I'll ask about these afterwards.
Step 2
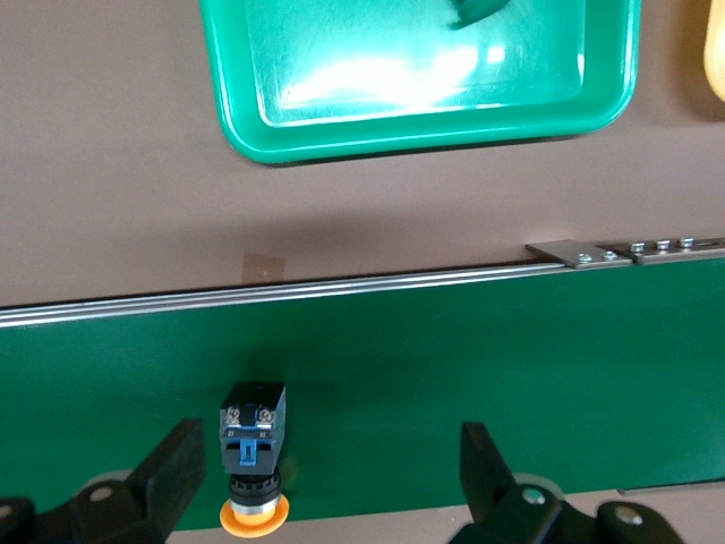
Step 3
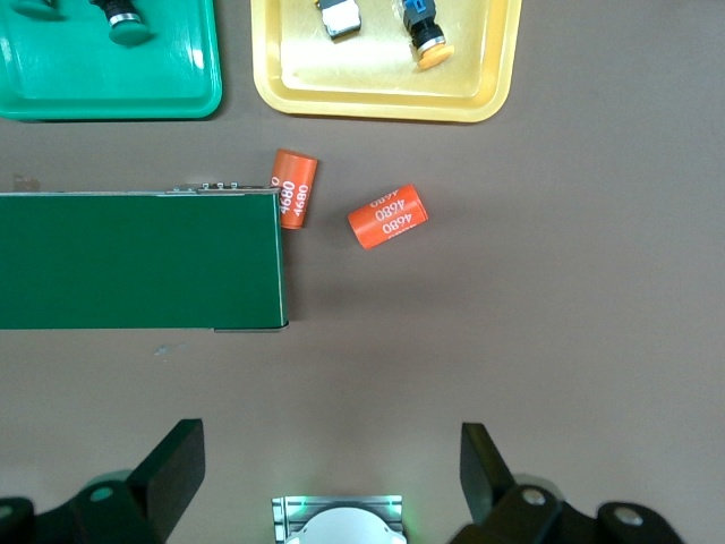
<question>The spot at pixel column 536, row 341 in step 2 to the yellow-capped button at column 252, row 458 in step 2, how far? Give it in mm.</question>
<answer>168 millimetres</answer>
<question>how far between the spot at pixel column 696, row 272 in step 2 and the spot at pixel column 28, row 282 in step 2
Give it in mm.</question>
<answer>430 millimetres</answer>
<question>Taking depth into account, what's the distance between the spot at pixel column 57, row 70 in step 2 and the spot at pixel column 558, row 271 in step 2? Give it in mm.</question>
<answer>330 millimetres</answer>
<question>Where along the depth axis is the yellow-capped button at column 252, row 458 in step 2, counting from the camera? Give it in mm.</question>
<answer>224 millimetres</answer>
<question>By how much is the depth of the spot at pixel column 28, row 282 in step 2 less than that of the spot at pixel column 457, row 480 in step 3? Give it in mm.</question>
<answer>346 millimetres</answer>
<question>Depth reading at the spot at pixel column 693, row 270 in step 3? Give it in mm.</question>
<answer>546 millimetres</answer>
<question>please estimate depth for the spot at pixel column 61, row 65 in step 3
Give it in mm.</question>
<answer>465 millimetres</answer>
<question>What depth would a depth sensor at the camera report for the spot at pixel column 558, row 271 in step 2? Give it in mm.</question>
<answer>246 millimetres</answer>
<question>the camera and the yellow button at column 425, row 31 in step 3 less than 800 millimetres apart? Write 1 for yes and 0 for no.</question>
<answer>1</answer>
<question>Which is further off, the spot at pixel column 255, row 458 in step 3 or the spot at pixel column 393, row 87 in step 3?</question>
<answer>the spot at pixel column 255, row 458 in step 3</answer>
